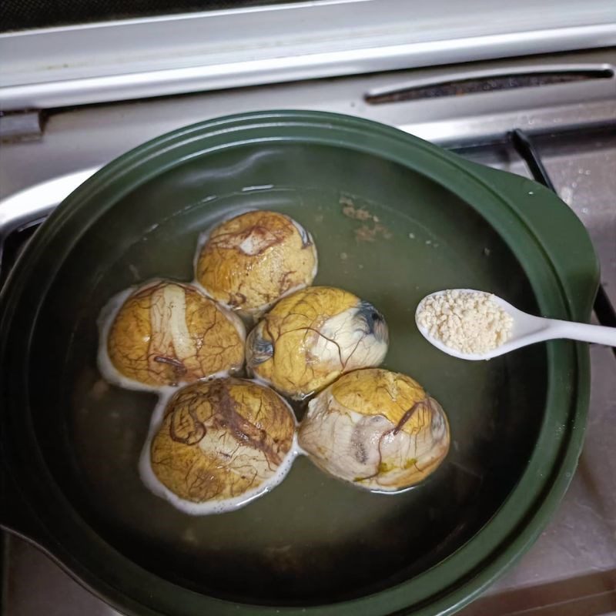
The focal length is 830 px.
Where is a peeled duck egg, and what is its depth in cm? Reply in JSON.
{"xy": [219, 446], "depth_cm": 26.1}
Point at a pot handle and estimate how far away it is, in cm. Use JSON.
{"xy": [551, 234], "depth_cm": 27.8}
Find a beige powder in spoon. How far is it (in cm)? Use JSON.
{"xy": [465, 320], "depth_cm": 28.0}
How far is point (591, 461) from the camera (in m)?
0.292
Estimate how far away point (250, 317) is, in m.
0.296
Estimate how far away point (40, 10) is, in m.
0.279
